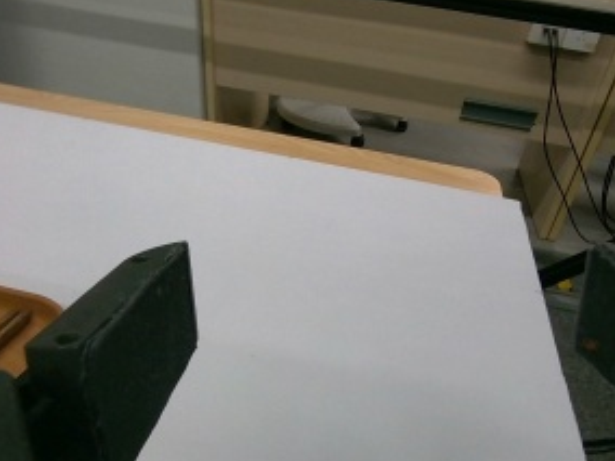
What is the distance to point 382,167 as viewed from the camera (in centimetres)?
45.8

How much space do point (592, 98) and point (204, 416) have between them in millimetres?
1345

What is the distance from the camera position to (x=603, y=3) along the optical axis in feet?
3.256

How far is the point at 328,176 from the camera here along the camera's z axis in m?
0.389

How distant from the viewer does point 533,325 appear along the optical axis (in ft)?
0.836

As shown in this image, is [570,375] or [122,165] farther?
[570,375]

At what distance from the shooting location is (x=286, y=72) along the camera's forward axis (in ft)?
4.580

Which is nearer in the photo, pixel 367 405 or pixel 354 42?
pixel 367 405

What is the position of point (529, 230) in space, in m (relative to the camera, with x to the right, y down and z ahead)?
(0.736, 0.000, 1.502)

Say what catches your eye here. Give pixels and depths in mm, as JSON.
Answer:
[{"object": "low wooden bench", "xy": [451, 42], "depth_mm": 1221}]

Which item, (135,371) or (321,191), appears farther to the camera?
(321,191)

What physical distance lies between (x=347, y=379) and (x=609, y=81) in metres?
1.293

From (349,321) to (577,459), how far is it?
0.120 meters

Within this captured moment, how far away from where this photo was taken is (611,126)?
120.8 centimetres

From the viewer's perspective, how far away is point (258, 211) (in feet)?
1.104

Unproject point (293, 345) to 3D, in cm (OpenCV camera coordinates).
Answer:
(-0.7, 5.7, 23.4)

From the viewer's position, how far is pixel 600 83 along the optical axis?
1.165 metres

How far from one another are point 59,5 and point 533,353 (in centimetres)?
164.5
